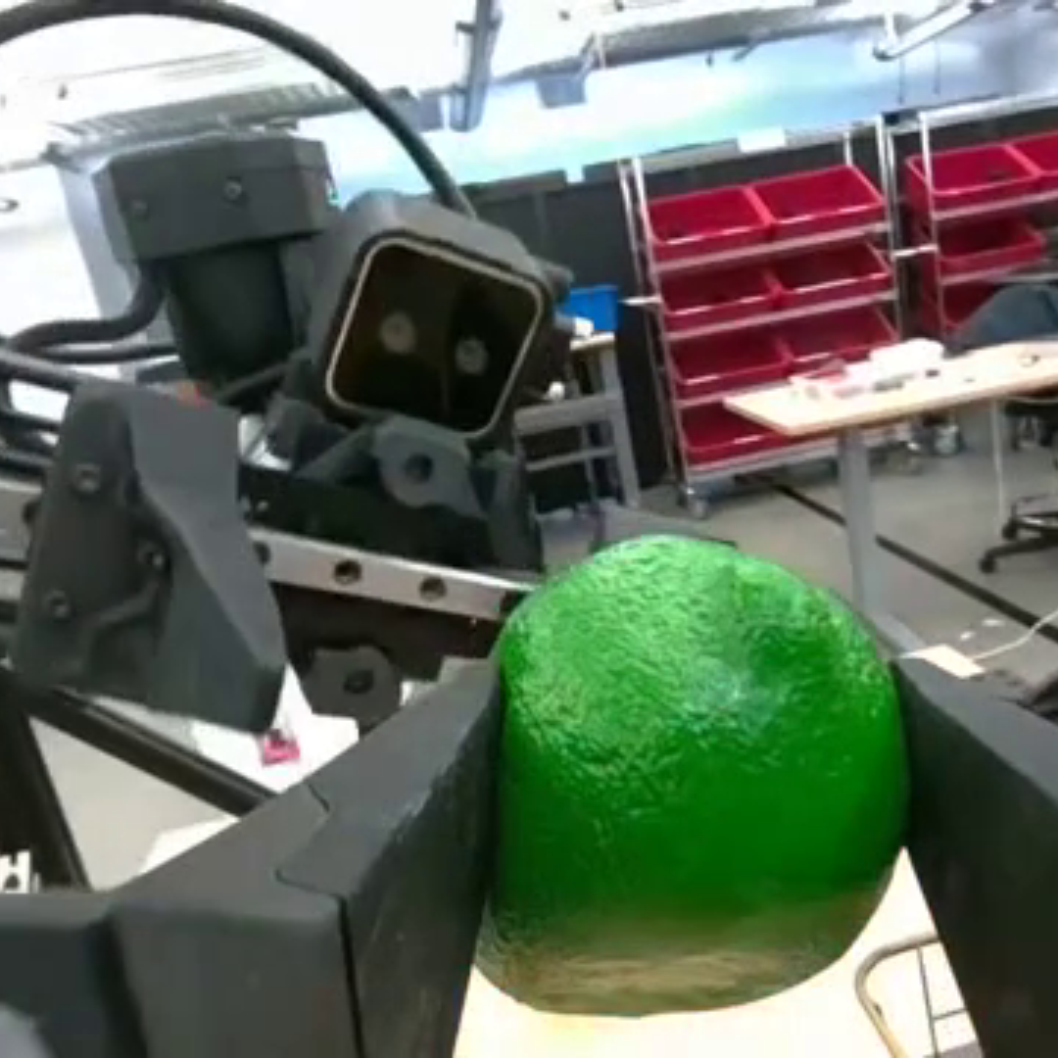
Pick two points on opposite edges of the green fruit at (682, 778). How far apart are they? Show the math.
Actual span ≈ 4.0 cm
Edges: (499, 768), (904, 792)
Apparent span = √((904 − 499)² + (792 − 768)²) = 406 px
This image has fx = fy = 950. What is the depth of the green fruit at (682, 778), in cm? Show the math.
Depth = focal length × actual span / apparent span = 950 × 4.0 / 406 = 9.4 cm
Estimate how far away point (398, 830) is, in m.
0.067
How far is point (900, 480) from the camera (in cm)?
451.8
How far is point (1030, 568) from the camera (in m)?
3.246
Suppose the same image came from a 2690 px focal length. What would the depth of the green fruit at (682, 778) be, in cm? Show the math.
Depth = focal length × actual span / apparent span = 2690 × 4.0 / 406 = 26.5 cm
